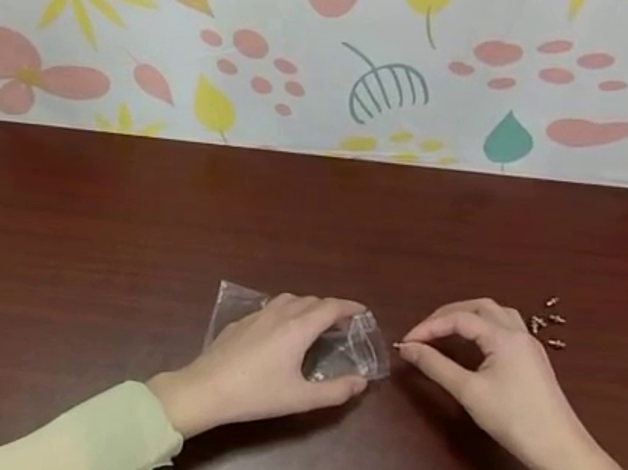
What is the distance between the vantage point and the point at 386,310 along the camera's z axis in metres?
0.607

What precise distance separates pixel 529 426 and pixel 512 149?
0.309 m

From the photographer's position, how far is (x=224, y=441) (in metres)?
0.534

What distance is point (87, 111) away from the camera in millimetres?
674

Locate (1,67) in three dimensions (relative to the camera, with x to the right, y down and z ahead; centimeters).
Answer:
(-28.6, -17.0, 62.0)

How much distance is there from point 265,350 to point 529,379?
0.170 meters

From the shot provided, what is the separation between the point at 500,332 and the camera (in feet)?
1.642

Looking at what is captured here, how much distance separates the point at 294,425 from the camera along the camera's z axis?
0.545 m

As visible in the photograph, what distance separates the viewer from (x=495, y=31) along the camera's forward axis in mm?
542

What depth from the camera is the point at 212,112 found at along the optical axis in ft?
2.159

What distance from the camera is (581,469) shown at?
454 millimetres

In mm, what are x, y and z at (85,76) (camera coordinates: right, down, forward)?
(-204, -158, 616)

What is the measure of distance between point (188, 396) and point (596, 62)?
396mm

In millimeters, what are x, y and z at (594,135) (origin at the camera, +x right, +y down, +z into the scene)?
(236, -95, 640)

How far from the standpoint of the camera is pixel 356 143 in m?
0.692
